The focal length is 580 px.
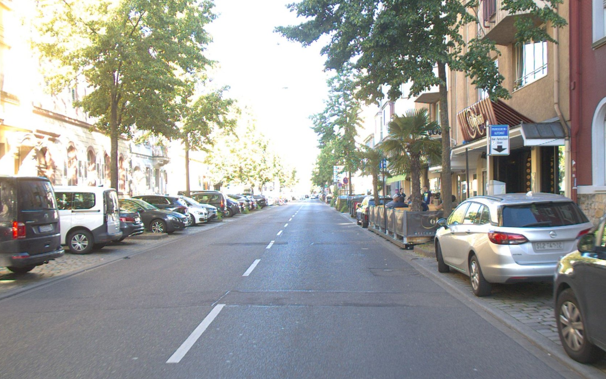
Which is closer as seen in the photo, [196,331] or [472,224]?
[196,331]

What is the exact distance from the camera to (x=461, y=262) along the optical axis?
10085 millimetres

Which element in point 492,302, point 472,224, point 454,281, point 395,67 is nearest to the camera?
point 492,302

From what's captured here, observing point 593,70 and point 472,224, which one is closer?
point 472,224

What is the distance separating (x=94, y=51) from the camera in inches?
734

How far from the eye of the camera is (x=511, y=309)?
7671 mm

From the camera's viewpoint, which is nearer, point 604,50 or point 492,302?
point 492,302

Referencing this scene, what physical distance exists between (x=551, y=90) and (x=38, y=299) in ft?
49.3

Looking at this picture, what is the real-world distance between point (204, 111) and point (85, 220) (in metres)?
18.5

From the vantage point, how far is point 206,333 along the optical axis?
22.0ft

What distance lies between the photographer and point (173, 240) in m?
20.7

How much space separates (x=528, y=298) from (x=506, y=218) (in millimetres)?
1159

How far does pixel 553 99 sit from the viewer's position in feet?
57.1

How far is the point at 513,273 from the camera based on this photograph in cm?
806

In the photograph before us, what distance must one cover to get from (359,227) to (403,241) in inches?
427

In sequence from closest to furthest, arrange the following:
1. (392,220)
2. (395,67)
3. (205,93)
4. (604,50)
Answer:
(604,50) < (395,67) < (392,220) < (205,93)

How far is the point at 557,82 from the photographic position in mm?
16889

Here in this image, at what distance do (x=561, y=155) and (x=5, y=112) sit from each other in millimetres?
19690

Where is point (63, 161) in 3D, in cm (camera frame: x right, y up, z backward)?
(-1188, 132, -2940)

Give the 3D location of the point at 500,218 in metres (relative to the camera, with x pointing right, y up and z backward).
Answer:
(2.91, -0.41, -8.47)

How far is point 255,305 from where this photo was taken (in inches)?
317

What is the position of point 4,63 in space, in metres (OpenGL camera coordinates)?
(-12.21, 4.93, -24.38)

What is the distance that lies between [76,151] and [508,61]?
22.0m
